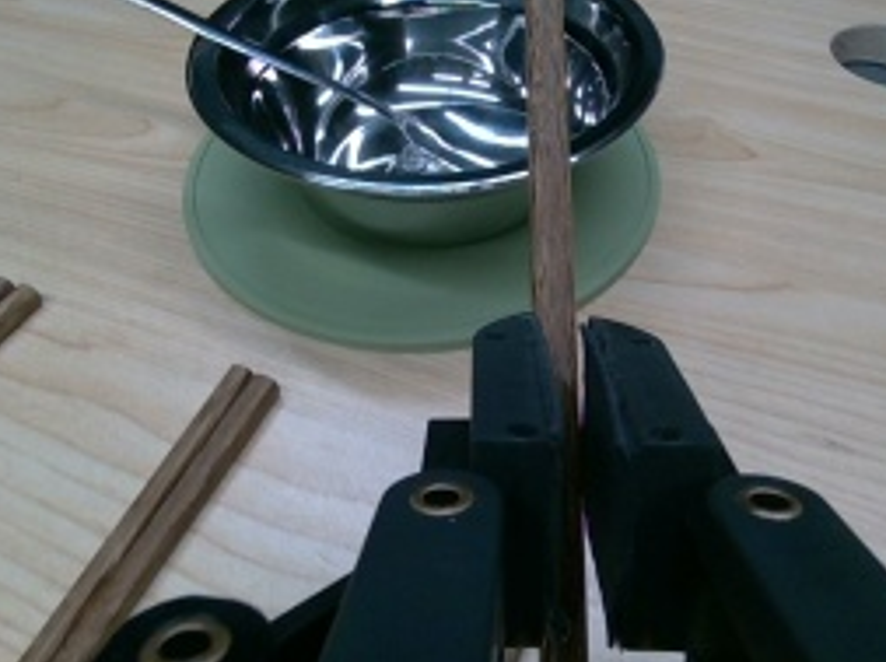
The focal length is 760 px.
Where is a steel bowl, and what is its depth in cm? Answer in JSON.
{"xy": [393, 15], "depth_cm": 26.5}
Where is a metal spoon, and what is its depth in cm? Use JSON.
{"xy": [432, 155], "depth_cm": 25.1}
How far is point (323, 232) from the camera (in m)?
0.241
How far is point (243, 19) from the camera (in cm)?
23.6
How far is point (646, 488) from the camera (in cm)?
7.4
